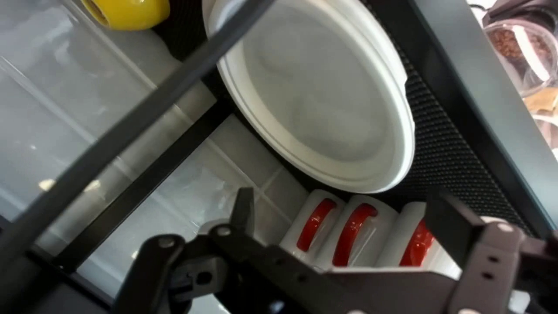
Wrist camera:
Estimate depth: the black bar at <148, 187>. Around 43.7 cm.
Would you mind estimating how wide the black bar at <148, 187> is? Around 2.8 cm.
